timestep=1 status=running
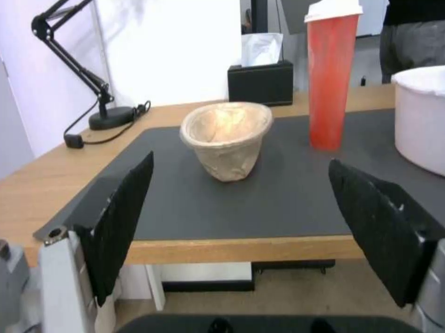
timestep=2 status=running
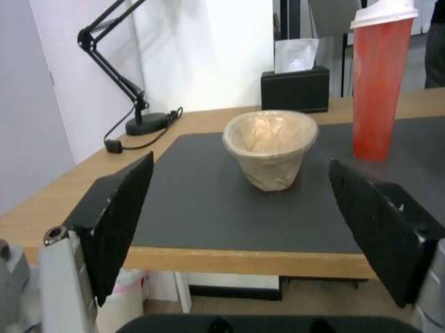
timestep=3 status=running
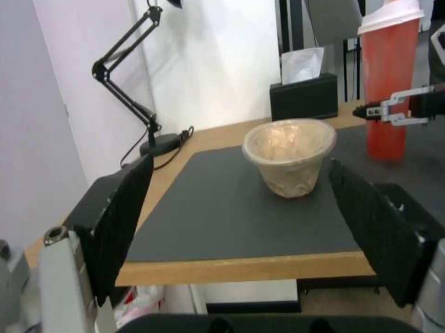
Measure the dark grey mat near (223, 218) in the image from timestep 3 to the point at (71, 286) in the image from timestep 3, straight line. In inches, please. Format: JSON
{"result_in": 12.4}
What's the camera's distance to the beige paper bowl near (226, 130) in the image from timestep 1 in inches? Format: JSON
{"result_in": 17.8}
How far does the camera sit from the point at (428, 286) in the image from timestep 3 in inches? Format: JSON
{"result_in": 2.9}
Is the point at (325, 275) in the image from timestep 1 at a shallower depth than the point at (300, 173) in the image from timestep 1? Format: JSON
{"result": false}
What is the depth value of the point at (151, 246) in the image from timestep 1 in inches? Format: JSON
{"result_in": 11.2}
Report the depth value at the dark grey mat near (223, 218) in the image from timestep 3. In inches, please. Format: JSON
{"result_in": 14.7}
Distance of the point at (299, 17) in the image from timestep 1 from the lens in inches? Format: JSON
{"result_in": 71.5}
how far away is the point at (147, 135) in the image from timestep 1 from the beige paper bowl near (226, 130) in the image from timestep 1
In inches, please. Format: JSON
{"result_in": 10.1}
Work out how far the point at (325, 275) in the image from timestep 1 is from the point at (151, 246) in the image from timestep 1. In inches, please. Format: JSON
{"result_in": 44.7}
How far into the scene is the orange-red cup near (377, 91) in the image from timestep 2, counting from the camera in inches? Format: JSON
{"result_in": 14.2}
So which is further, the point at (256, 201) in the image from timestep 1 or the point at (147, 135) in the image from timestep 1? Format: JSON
{"result": "point at (147, 135) in the image from timestep 1"}
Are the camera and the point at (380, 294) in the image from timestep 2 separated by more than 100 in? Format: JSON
{"result": false}
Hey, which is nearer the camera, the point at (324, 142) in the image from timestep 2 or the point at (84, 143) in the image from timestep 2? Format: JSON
{"result": "point at (324, 142) in the image from timestep 2"}
